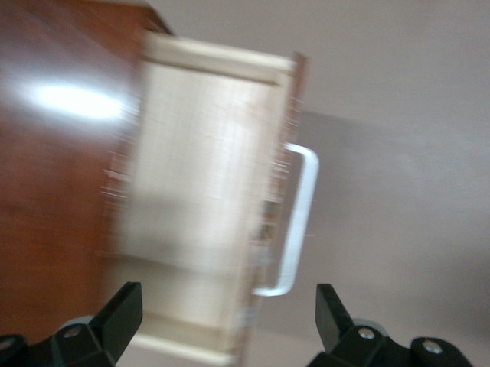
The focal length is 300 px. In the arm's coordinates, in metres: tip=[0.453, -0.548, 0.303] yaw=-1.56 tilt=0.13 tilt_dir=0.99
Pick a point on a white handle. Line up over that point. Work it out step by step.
White handle: pixel (302, 206)
Going straight down, the gripper lands at: (251, 246)
Error right in the image ≈ 0.063 m
Error up in the image ≈ 0.024 m
Image right, in the arm's axes = (cos(yaw), sin(yaw)) = (cos(-1.56), sin(-1.56)) = (0.011, -1.000)
Image up, in the arm's axes = (-sin(yaw), cos(yaw)) = (1.000, 0.011)
Move = error right · image right + error up · image up = 0.063 · (0.011, -1.000) + 0.024 · (1.000, 0.011) = (0.025, -0.063) m
Goal = tip + move = (0.453, -0.548) + (0.025, -0.063) = (0.478, -0.611) m
Length of the move = √(0.025² + (-0.063)²) = 0.068 m
Lined up already (within 0.02 m)? 0.068 ≥ 0.02, so no
